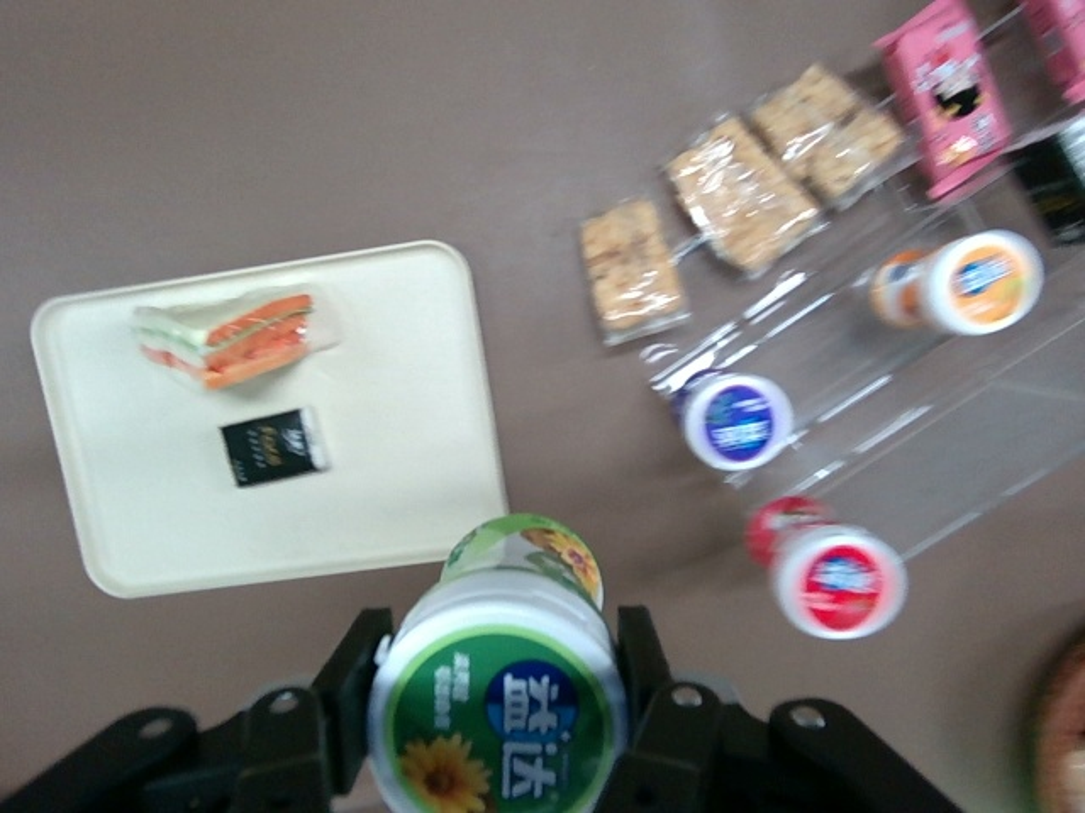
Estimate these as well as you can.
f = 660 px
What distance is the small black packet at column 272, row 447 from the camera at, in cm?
Somewhere near 53.4 cm.
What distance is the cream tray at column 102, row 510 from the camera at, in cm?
Somewhere near 57.7 cm.
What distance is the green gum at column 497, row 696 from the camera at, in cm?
Somewhere near 12.8 cm.
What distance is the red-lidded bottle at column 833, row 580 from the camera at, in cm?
Somewhere near 31.6 cm.
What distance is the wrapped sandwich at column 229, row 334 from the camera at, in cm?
Somewhere near 47.0 cm.
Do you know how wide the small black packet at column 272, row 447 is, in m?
About 0.053 m.
